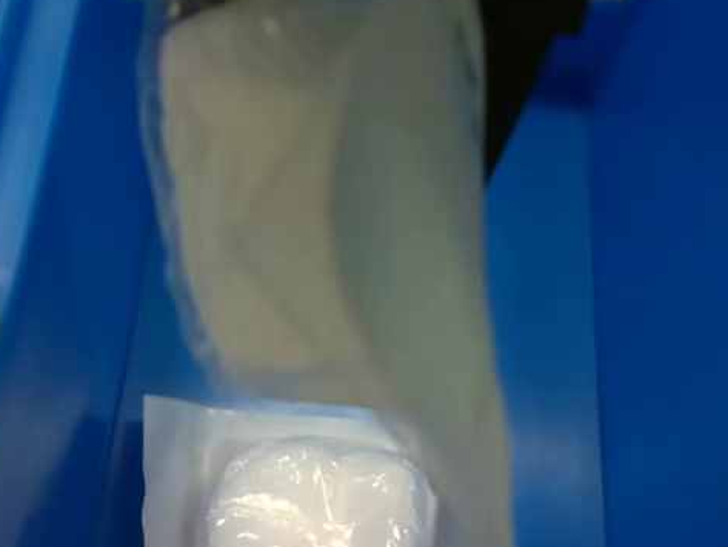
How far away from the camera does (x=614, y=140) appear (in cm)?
27.2

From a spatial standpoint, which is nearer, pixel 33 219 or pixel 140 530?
pixel 33 219

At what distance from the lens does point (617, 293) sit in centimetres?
25.5

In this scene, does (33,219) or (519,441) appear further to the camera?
(519,441)

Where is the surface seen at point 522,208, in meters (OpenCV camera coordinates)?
(0.047, -0.019, 0.285)

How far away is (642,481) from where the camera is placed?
8.88 inches

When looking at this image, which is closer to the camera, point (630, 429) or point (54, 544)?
point (54, 544)

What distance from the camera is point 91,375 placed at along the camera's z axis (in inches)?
7.71

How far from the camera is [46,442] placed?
16.3cm

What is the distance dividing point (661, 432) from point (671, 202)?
0.176ft

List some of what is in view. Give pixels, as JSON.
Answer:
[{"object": "held packet", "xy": [325, 227]}]

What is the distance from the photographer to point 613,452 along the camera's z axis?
0.245m

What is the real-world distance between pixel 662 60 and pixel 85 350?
0.158m

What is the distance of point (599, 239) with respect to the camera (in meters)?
0.274

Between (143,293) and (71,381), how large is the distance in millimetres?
79

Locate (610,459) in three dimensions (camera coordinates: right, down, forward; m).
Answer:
(0.063, 0.048, 0.247)

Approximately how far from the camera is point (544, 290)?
273 millimetres

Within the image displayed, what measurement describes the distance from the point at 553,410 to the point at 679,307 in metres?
0.053
